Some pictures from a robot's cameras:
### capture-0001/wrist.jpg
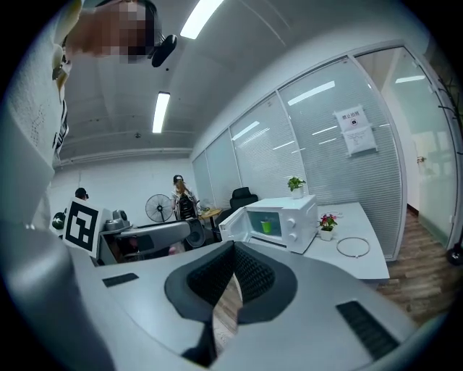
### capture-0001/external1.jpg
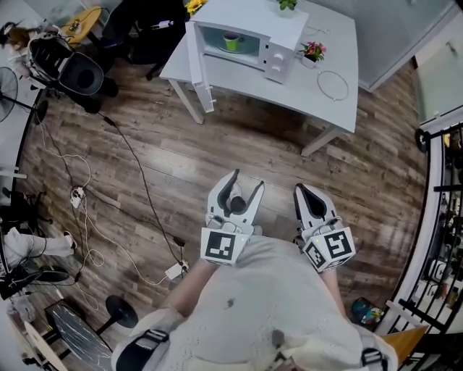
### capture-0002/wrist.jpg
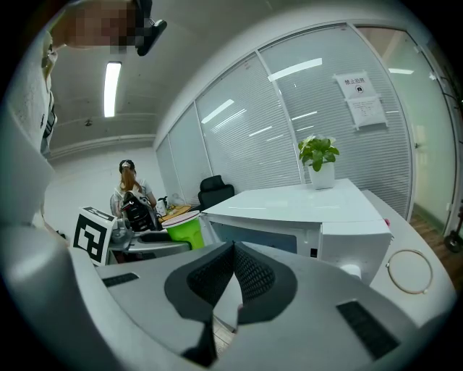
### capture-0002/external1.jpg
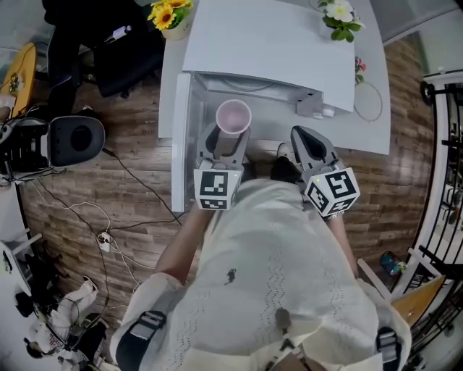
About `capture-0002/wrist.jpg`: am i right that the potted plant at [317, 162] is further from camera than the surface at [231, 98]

no

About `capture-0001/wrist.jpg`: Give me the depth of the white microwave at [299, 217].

roughly 472mm

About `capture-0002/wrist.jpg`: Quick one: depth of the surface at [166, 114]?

roughly 2030mm

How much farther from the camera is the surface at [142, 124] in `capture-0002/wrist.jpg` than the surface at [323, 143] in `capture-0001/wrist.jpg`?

1557mm

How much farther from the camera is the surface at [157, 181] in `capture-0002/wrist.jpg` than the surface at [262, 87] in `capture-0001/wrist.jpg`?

1561mm

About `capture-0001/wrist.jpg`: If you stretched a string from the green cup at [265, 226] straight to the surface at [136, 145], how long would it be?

roughly 4423mm

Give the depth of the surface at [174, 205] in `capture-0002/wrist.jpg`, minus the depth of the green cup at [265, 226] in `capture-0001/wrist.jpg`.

2127mm

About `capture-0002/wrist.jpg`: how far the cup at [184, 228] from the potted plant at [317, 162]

roughly 316mm

